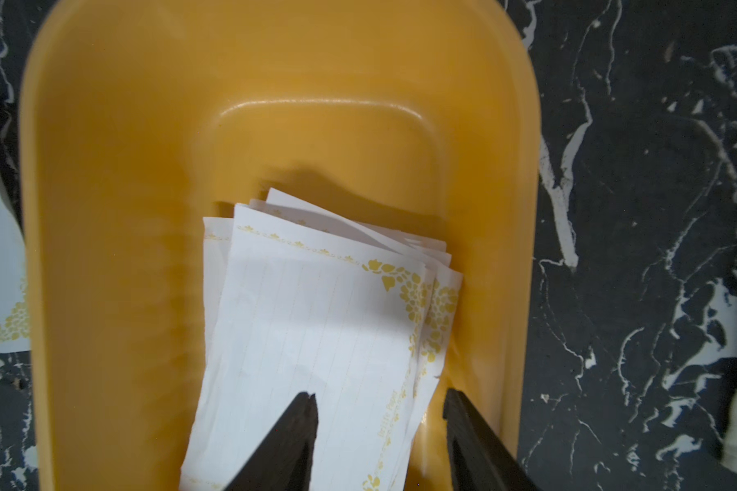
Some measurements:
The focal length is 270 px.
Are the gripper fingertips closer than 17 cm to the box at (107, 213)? Yes.
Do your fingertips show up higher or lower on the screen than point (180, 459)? Higher.
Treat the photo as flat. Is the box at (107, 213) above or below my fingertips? Above.
